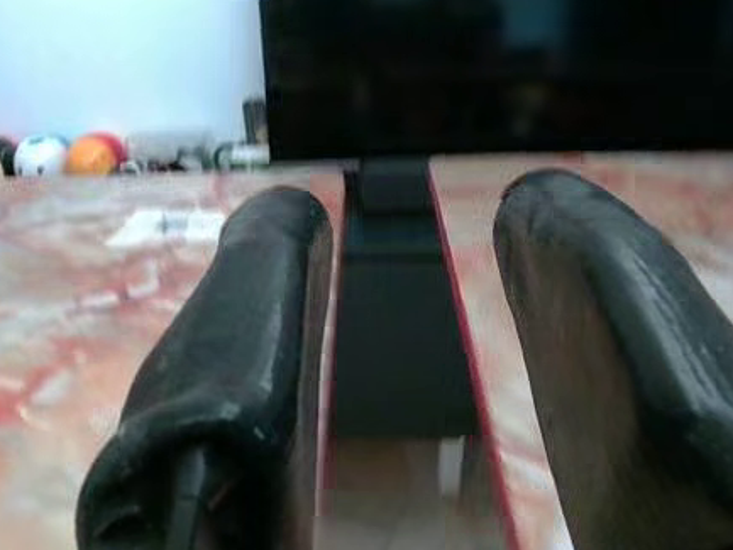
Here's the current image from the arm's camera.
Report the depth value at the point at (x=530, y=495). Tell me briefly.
25.9 centimeters from the camera.
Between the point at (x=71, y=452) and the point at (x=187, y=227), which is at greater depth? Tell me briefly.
I'd go with the point at (x=187, y=227).
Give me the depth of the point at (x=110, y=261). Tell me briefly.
Estimated at 50.7 centimeters.
